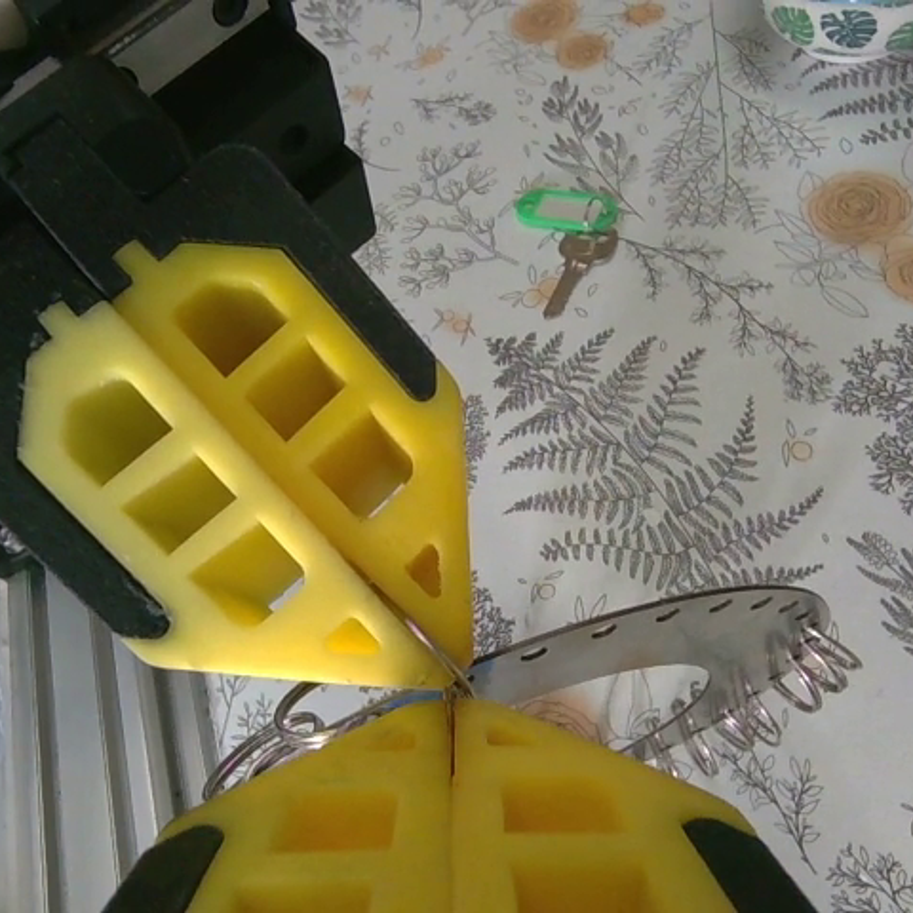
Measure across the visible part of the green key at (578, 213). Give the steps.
Physical span ≈ 4.9 cm
Opposite edges: (516, 210), (618, 215)
Apparent span = sqrt((618 - 516)^2 + (215 - 210)^2) = 102 px
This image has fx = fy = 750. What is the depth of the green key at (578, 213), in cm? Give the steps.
Distance from the camera = focal length * physical span / apparent span = 750 * 4.9 / 102 = 36.0 cm
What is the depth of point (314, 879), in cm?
5.7
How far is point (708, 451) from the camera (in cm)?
27.6
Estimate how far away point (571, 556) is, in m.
0.272
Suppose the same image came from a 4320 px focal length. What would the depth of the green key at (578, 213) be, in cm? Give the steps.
Distance from the camera = focal length * physical span / apparent span = 4320 * 4.9 / 102 = 207.5 cm
